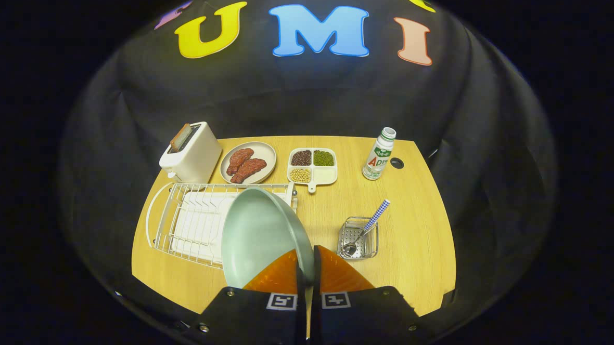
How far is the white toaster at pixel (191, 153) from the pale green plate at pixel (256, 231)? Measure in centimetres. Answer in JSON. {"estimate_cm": 38.6}
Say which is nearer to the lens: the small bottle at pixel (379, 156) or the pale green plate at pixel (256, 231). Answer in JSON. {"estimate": "pale green plate"}
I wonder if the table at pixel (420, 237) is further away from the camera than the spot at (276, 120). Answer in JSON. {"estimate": false}
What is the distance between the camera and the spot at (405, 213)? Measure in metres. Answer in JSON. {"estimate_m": 0.429}
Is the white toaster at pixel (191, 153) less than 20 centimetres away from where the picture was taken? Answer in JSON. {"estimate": false}
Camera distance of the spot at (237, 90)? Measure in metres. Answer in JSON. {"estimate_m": 0.554}
